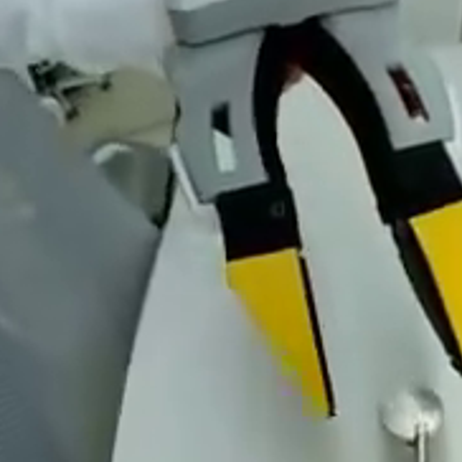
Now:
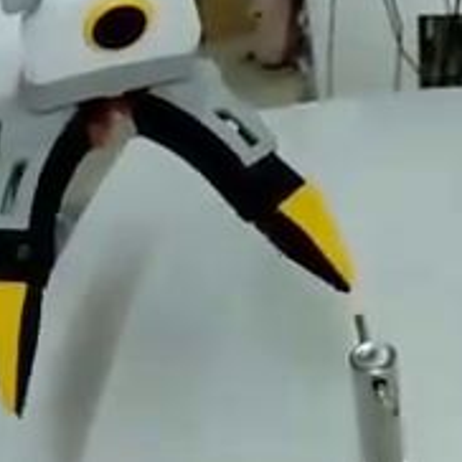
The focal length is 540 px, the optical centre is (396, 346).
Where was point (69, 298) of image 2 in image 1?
[205, 246]
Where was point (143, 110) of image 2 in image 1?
moved
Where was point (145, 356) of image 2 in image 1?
hidden
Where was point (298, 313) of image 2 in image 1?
hidden
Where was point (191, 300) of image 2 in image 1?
[342, 254]
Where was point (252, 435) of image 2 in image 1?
[432, 386]
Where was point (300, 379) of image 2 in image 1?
hidden
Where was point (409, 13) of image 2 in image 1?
out of view
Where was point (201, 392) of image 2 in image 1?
[374, 345]
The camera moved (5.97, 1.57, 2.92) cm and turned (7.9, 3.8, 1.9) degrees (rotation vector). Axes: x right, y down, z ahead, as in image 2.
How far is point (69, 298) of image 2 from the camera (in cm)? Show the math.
Same point in image 1: (205, 246)
Lens distortion: too large to triangulate
Estimated depth ≈ 29.1 cm
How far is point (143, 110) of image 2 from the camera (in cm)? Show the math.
Same point in image 1: it moved, so can't triangulate
Estimated depth ≈ 20.9 cm
